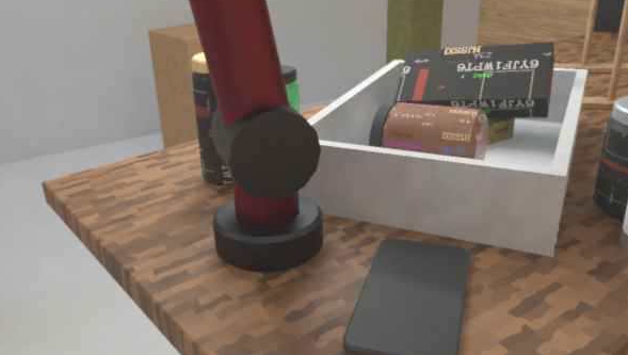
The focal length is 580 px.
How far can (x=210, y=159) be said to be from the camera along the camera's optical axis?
65.1 cm

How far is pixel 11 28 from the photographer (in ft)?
8.045

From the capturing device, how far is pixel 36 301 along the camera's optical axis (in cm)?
160.5

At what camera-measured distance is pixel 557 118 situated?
2.714 ft

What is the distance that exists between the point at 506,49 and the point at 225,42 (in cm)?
45.8

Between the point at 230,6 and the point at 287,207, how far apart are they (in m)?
0.175

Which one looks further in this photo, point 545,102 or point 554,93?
point 554,93

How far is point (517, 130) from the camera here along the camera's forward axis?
2.638ft

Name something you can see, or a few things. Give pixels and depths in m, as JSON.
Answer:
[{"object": "box", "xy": [481, 79], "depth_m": 0.749}, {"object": "phone", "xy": [411, 306], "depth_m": 0.438}]

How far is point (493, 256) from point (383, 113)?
202 mm

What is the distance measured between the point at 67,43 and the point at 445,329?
2608mm

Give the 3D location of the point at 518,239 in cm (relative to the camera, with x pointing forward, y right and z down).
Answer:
(52.1, 17.7, 5.4)

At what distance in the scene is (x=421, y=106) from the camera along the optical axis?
0.638 m

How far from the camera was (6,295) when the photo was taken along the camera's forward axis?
163.0 centimetres

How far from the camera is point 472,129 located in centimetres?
59.6

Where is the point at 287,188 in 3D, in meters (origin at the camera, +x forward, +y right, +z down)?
(0.476, -0.022, 0.009)
